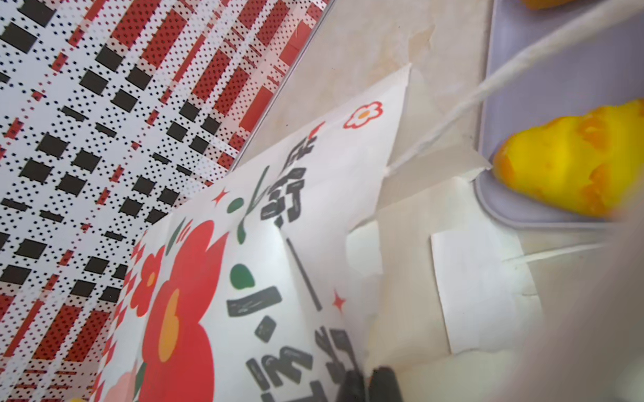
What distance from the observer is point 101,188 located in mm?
474

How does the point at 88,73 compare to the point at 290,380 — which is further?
the point at 88,73

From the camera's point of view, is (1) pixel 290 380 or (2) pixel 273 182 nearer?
(1) pixel 290 380

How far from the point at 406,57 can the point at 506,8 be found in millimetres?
99

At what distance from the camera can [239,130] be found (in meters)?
0.552

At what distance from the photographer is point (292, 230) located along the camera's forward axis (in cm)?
12.8

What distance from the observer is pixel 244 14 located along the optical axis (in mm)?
506

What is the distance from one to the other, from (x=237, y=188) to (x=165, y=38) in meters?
0.368

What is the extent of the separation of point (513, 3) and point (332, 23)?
0.835 ft

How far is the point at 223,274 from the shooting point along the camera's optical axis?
0.465 feet

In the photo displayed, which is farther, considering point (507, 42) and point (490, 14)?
point (490, 14)

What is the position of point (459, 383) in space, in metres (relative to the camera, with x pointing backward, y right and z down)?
(-0.204, 0.083, 0.102)

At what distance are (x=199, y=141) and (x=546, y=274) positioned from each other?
0.464 metres

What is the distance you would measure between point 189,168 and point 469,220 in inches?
16.22

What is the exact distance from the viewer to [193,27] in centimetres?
47.6

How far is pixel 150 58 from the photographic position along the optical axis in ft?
1.507

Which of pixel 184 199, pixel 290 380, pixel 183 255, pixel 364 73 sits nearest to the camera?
pixel 290 380

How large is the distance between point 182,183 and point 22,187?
162mm

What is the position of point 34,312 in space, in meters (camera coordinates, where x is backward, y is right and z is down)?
(-0.473, -0.335, 0.122)

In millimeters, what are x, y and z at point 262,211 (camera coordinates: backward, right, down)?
(-145, -22, 4)

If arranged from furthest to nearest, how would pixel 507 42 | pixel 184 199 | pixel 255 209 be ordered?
pixel 184 199, pixel 507 42, pixel 255 209

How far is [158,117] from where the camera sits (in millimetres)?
486

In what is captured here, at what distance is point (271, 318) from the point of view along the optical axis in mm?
120
